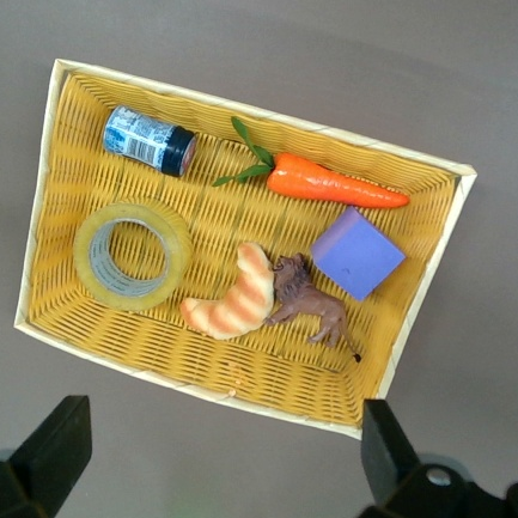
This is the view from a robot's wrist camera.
Which border of the image, right or left, is farther from the tape roll? Answer: right
Which border of the image, right or left, is farther from the tape roll? Answer: right
